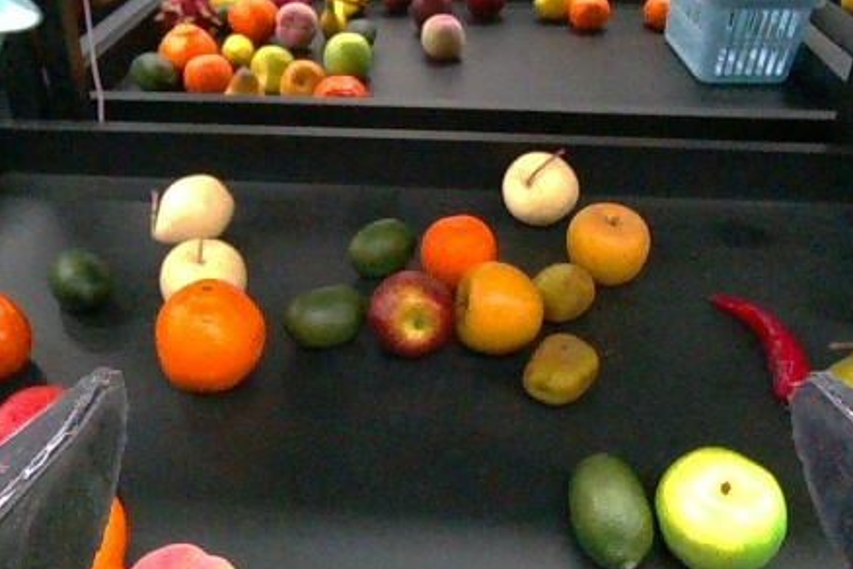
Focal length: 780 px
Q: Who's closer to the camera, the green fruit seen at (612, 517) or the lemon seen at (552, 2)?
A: The green fruit is closer to the camera.
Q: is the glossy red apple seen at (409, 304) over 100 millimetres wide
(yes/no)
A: No.
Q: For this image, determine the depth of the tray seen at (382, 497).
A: 61.1 centimetres or so.
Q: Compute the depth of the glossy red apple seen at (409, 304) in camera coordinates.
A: Depth: 73.1 centimetres.
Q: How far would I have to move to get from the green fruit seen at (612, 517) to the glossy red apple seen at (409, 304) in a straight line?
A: Roughly 26.5 centimetres in a straight line.
